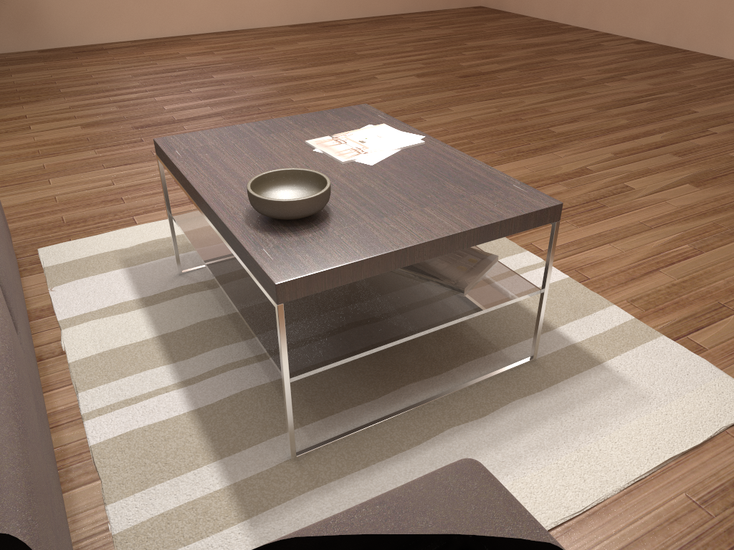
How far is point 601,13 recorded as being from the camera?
676 centimetres

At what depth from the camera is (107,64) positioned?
5.57m

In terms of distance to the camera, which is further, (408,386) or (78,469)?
(408,386)

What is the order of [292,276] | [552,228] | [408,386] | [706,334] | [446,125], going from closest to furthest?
[292,276] < [552,228] < [408,386] < [706,334] < [446,125]

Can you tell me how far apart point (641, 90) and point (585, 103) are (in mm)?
625

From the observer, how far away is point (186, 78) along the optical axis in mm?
5158

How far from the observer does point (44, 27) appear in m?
6.05

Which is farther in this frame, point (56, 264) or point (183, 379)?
point (56, 264)

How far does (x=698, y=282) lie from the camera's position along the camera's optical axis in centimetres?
246

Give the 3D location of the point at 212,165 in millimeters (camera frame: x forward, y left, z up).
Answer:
(2005, 487, 347)

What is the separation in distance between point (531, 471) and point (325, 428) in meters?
0.57

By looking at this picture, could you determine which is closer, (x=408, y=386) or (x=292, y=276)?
(x=292, y=276)

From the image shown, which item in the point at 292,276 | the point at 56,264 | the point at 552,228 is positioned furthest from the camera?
the point at 56,264

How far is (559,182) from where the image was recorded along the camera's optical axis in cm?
330

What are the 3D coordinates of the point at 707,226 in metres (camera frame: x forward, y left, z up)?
(2.86, -1.53, 0.22)

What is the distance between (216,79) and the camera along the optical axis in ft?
16.8

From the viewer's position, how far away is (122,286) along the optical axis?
2437mm

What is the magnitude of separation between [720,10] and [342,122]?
4.95m

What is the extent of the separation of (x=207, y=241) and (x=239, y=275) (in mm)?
269

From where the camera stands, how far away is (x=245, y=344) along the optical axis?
2.11m

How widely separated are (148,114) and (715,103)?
3.97 m

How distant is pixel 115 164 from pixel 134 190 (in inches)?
16.8

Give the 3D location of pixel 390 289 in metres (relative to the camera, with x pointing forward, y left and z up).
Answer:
(1.92, -0.07, -0.04)
